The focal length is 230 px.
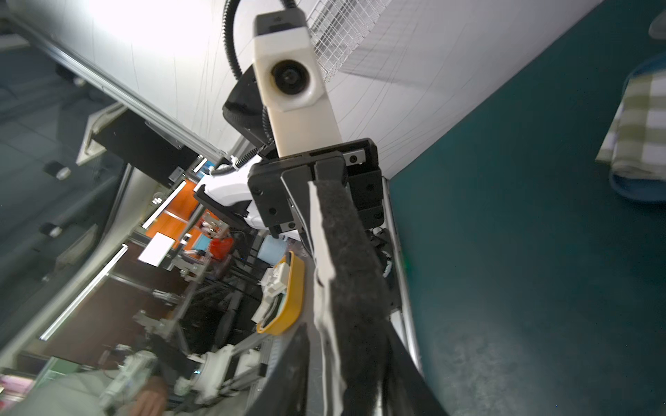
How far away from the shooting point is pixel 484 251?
377mm

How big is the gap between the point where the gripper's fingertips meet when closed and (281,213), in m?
0.103

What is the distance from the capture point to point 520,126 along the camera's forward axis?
453 millimetres

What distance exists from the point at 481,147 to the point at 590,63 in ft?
0.667

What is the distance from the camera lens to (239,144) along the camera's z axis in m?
0.733

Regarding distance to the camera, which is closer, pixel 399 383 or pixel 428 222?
pixel 399 383

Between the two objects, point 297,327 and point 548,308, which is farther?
point 297,327

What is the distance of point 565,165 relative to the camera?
353 mm

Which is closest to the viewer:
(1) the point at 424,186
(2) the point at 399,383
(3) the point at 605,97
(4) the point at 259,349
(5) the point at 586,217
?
(2) the point at 399,383

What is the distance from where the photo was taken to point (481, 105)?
0.572 m

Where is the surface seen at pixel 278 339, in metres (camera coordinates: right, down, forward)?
(-0.180, 0.381, 0.700)

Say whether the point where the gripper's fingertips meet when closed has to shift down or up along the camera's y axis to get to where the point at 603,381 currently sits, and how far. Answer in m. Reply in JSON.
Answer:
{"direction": "down", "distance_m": 0.110}

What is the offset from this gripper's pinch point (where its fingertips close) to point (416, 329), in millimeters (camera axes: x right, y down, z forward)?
(131, 149, 301)

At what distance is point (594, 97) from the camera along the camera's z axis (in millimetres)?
374

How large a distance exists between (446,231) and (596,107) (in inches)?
11.22

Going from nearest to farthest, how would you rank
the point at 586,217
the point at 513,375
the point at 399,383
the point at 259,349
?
1. the point at 399,383
2. the point at 513,375
3. the point at 586,217
4. the point at 259,349

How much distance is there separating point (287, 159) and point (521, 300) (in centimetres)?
34.5

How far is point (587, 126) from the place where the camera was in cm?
35.9

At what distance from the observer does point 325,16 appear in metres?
0.471

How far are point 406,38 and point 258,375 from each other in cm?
90.3

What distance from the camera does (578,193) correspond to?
321 mm

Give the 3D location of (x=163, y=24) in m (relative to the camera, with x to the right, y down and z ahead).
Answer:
(-0.422, -0.402, 0.561)

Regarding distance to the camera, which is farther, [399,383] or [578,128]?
[578,128]

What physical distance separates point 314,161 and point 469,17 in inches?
22.81

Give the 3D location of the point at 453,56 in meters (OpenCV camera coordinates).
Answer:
(0.266, -0.318, 0.541)

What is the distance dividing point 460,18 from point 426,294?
541 mm

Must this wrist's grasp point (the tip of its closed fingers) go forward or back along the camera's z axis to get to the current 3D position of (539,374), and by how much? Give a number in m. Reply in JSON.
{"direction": "forward", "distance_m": 0.165}
